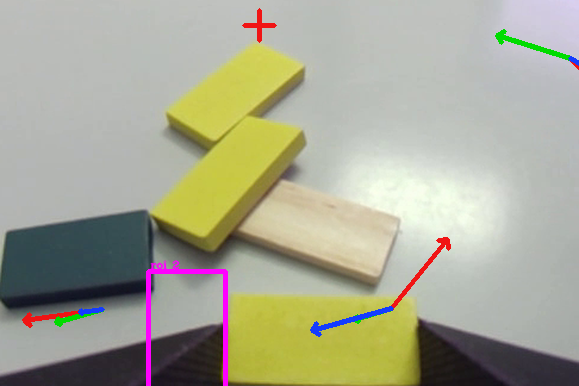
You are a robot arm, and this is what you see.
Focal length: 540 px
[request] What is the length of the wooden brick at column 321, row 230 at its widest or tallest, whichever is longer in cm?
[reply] 3.5 cm
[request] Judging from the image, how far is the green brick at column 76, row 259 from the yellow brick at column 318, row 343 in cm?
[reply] 6.7 cm
